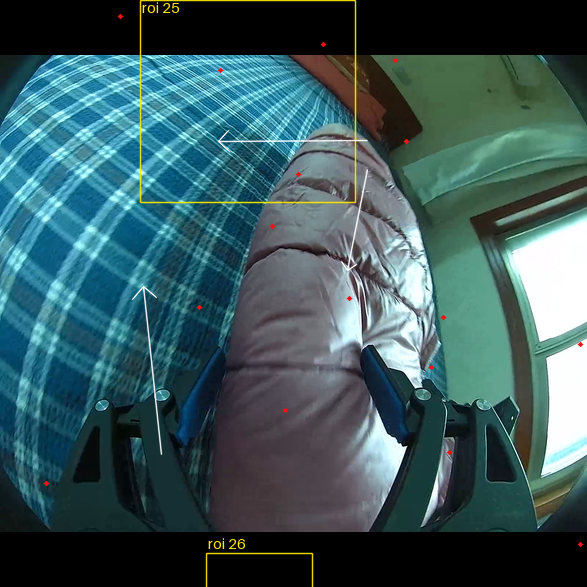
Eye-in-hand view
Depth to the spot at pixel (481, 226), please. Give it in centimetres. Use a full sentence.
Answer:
The estimated depth of the spot at pixel (481, 226) from the camera is 69.9 cm.
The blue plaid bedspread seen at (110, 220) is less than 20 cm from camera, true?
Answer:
Yes.
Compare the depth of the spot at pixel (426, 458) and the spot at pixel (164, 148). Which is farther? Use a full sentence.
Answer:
Of the spot at pixel (426, 458) and the spot at pixel (164, 148), the one with the larger depth is the spot at pixel (164, 148).
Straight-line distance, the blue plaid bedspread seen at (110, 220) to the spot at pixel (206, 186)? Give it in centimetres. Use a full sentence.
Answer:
The distance of the blue plaid bedspread seen at (110, 220) from the spot at pixel (206, 186) is about 8.3 cm.
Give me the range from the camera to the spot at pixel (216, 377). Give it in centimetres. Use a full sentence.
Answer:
The distance between the lens and the spot at pixel (216, 377) is 9.7 cm.
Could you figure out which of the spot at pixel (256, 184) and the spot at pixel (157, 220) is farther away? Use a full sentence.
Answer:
Between the spot at pixel (157, 220) and the spot at pixel (256, 184), the one that lies farther from the camera is the spot at pixel (256, 184).
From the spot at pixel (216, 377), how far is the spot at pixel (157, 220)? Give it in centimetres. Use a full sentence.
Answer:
The spot at pixel (216, 377) and the spot at pixel (157, 220) sit about 10.3 cm from each other.
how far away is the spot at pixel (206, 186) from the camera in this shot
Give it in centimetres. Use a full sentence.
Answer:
From where the picture was taken, the spot at pixel (206, 186) is about 15.5 cm away.
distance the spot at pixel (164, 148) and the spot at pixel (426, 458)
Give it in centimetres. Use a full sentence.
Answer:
A straight line from the spot at pixel (164, 148) to the spot at pixel (426, 458) would be 22.9 cm long.
